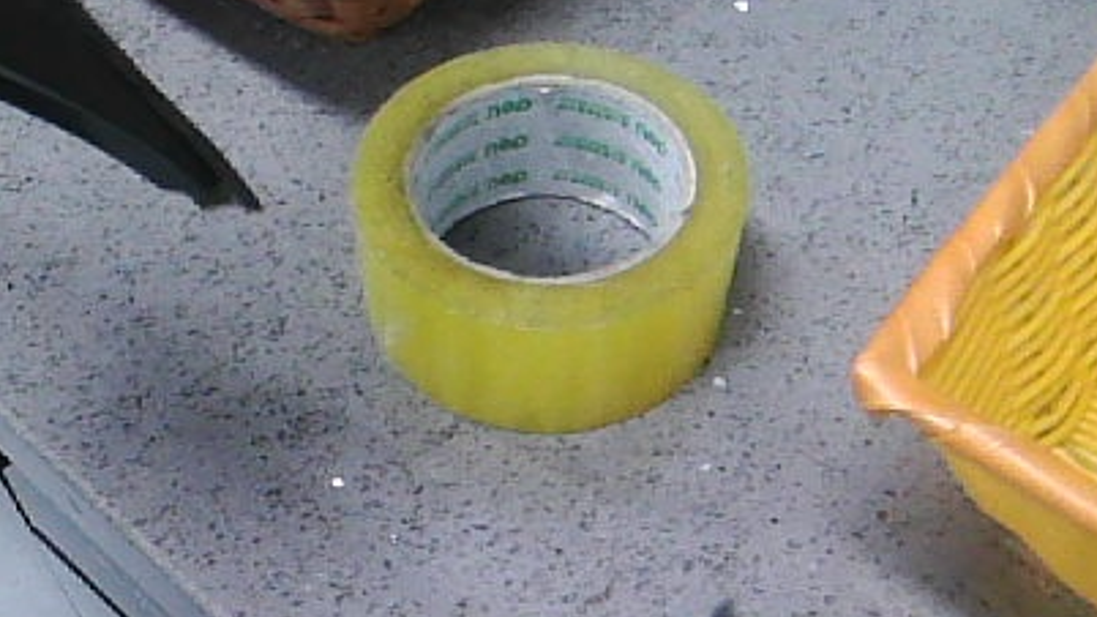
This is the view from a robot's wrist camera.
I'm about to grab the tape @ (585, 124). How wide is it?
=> 0.101 m
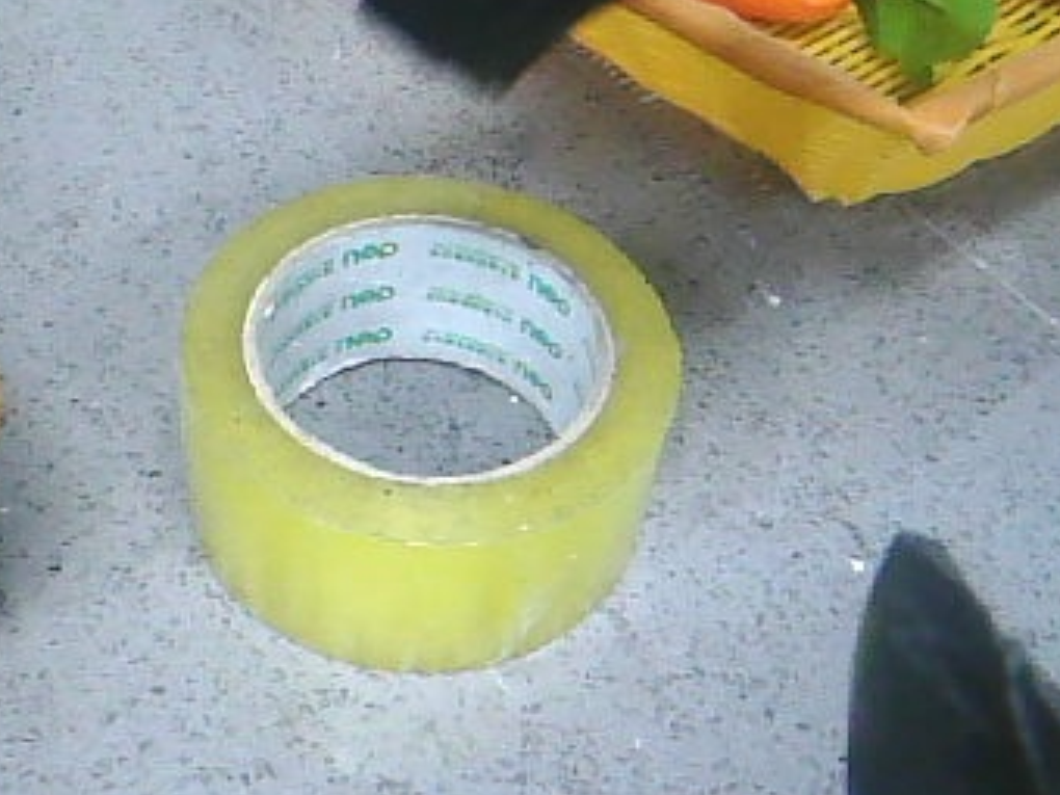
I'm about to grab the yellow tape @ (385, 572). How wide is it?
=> 0.102 m
